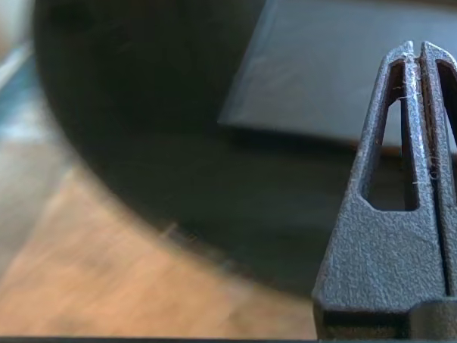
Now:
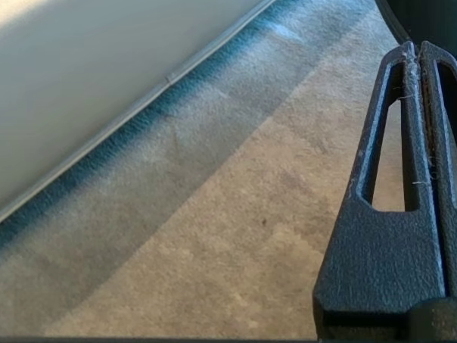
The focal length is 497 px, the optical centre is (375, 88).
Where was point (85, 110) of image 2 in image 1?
out of view
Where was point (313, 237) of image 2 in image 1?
out of view
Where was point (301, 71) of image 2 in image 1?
[55, 174]
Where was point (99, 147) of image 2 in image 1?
out of view
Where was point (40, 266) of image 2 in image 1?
out of view
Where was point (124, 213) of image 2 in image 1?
out of view
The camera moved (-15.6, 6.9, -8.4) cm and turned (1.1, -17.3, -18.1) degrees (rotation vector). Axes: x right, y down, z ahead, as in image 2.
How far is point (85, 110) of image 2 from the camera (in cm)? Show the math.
Match in image 1: out of view, so can't triangulate
Depth by eye ≈ 75.4 cm
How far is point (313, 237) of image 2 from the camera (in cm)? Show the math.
Match in image 1: out of view, so can't triangulate
Depth by eye ≈ 86.8 cm
